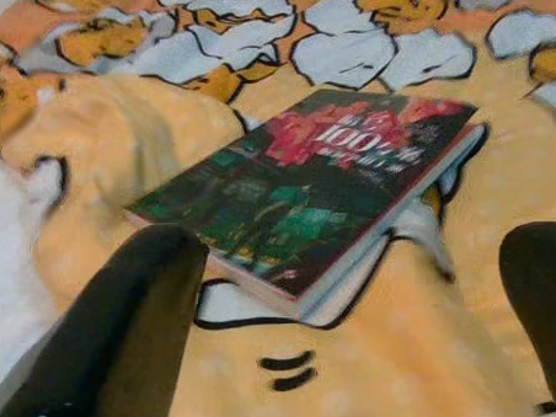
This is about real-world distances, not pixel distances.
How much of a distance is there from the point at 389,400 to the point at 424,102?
9.07 inches

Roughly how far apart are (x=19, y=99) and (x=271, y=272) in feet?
1.04

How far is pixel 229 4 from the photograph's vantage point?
2.083ft

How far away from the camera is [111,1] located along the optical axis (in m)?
0.68

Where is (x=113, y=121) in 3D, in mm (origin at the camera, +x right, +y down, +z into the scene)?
(-112, -60, 350)

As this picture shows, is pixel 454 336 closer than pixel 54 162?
Yes

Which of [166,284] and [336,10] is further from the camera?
[336,10]

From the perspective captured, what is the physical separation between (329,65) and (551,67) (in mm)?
199

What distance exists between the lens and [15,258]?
0.31 meters

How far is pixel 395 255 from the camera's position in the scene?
0.23 m

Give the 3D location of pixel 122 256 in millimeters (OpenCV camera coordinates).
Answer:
(-25, 8, 84)

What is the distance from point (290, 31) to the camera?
0.55 meters

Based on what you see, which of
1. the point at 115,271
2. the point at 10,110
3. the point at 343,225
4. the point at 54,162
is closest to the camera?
the point at 115,271

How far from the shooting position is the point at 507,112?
1.203ft

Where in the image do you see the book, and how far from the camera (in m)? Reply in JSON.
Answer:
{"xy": [304, 182], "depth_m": 0.294}

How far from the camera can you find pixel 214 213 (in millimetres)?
284

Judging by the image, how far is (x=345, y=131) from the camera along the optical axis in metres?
0.34

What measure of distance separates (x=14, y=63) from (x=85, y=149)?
263 millimetres
